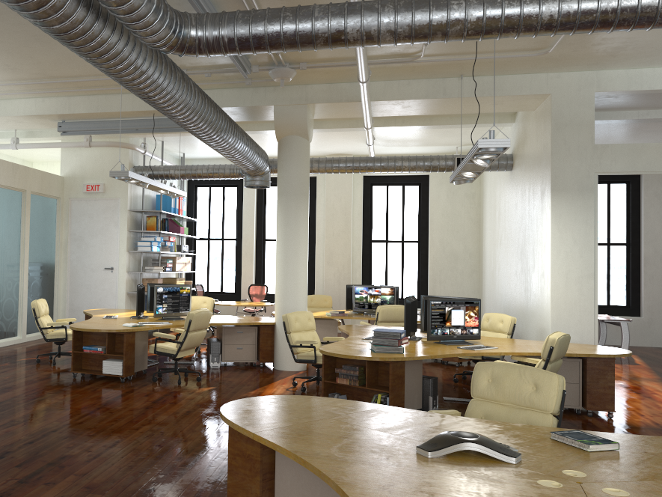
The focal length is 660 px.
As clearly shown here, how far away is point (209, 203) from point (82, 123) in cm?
683

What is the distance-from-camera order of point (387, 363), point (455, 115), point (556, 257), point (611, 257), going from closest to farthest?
point (387, 363) < point (556, 257) < point (455, 115) < point (611, 257)

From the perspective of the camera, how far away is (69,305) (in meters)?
13.8

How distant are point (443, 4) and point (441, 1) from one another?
3 centimetres

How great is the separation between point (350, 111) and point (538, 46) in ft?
9.85

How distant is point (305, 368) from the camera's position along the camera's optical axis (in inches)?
420

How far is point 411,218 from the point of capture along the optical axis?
81.8 feet

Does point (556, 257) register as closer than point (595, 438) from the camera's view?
No

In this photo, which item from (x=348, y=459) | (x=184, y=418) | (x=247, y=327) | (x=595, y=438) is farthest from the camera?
(x=247, y=327)

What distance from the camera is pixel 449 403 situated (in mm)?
8672

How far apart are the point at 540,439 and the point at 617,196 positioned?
77.5ft

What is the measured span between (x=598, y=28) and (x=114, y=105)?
25.2ft

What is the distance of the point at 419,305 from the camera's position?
17.1 meters

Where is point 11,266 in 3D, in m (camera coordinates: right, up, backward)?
(-6.11, -0.35, -11.94)

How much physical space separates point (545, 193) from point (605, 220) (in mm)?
16664

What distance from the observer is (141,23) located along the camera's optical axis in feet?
15.1

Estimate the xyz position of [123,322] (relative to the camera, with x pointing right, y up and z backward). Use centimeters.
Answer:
(-306, -111, -950)

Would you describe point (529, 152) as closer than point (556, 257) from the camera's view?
No

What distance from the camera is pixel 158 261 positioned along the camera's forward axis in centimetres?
1481

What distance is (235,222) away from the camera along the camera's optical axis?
23473mm

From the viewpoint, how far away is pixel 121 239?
13.8 m

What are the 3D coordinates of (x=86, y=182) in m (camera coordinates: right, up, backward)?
(-5.32, 1.46, -13.87)

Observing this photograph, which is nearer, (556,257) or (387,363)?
(387,363)
